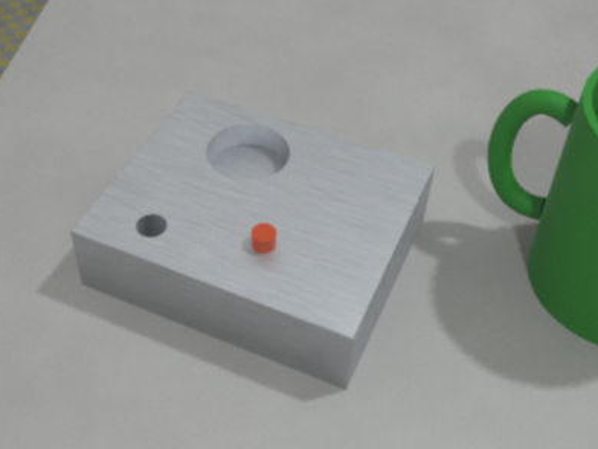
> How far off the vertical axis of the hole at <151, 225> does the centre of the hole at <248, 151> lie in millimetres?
57 mm
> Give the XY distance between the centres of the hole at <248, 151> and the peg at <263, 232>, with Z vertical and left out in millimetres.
52 mm
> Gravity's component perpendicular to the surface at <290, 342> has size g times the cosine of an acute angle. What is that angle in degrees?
90°
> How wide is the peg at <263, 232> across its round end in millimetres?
10 mm
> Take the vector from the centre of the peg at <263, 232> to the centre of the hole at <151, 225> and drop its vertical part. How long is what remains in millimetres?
44 mm
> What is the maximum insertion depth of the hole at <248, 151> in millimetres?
12 mm
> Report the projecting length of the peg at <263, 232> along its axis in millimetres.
7 mm
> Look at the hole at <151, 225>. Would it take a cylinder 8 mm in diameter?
yep
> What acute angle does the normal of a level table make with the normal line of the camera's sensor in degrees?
43°
